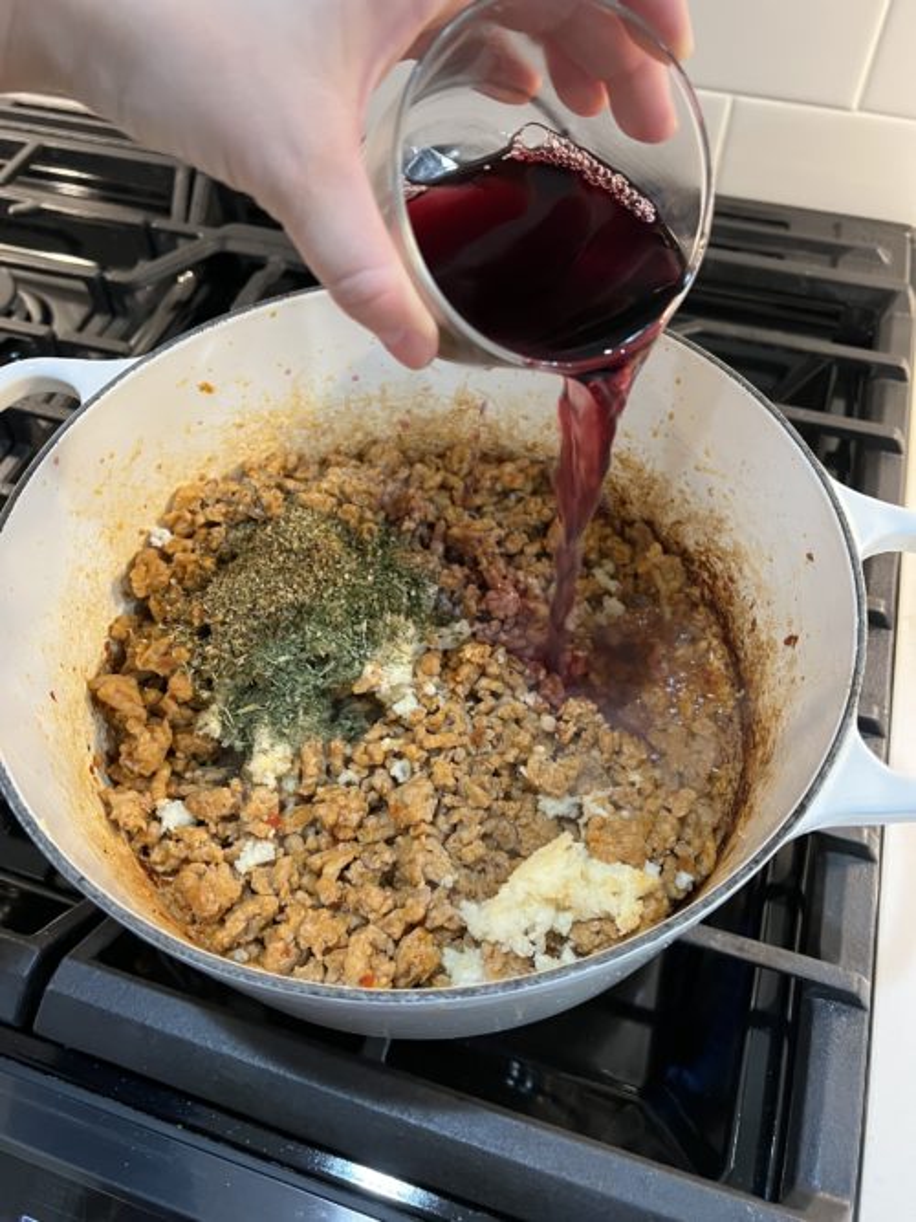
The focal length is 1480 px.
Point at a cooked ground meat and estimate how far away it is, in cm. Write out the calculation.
Pixel: (431, 737)
Endpoints: (107, 764), (739, 704)
Size in pixels = √((739 - 107)² + (764 - 704)²) = 635 px
True size ≈ 21.1 cm
Distance from the camera = focal length × true size / size in pixels = 1480 × 21.1 / 635 = 49.2 cm
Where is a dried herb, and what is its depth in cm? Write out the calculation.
Pixel: (301, 625)
Endpoints: (220, 735), (381, 530)
Size in pixels = √((381 - 220)² + (735 - 530)²) = 261 px
True size ≈ 9.1 cm
Distance from the camera = focal length × true size / size in pixels = 1480 × 9.1 / 261 = 51.6 cm
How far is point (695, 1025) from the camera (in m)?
0.44
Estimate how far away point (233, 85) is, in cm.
39.6
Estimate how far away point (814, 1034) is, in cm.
39.7
